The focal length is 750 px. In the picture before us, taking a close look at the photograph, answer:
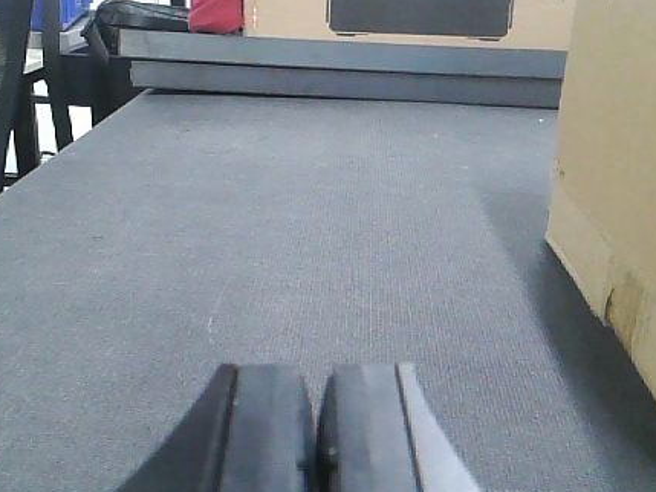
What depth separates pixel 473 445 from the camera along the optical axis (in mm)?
363

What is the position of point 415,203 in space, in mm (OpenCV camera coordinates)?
(75, -36, 651)

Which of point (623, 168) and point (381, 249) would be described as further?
point (381, 249)

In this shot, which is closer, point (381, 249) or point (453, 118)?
point (381, 249)

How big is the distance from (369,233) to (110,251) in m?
0.20

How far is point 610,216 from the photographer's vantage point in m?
0.45

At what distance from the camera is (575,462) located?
1.167ft

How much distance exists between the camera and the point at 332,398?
3.78 inches

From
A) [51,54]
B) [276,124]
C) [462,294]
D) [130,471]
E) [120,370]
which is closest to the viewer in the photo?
[130,471]

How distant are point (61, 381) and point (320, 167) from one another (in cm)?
39.7

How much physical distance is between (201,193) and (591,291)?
13.10 inches

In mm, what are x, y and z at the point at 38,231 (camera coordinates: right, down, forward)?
(-221, -11, 572)

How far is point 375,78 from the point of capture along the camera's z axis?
993 mm

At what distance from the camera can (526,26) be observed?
0.98 m

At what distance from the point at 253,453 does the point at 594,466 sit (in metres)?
0.31

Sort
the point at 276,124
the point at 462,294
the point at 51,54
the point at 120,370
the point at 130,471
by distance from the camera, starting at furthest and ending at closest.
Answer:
the point at 51,54
the point at 276,124
the point at 462,294
the point at 120,370
the point at 130,471

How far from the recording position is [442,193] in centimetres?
67.8

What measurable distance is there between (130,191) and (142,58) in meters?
0.38

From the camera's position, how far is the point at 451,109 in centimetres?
95.9

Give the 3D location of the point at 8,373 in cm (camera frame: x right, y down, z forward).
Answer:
(-16.7, 6.7, 39.7)

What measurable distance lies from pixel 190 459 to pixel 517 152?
759 mm

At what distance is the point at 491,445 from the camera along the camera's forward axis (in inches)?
14.31

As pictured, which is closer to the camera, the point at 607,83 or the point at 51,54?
the point at 607,83
